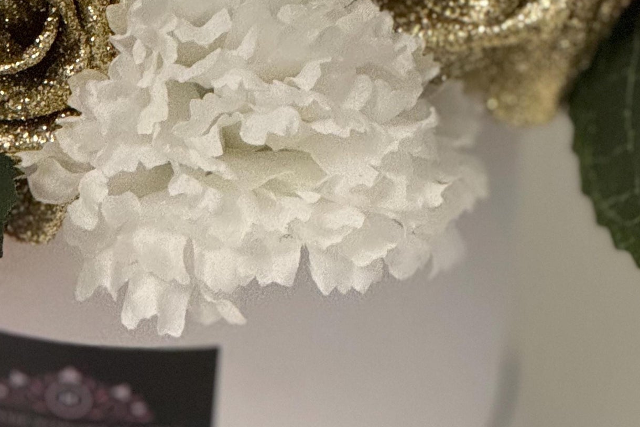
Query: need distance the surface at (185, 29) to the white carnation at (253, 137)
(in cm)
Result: 2.2 cm
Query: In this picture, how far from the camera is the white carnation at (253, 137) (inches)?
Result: 12.0 in
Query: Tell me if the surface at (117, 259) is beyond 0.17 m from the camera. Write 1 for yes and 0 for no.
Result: 1
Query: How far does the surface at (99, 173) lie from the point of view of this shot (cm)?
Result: 31.0 cm
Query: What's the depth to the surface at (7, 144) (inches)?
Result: 12.8 in
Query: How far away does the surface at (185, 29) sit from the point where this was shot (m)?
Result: 0.312 m
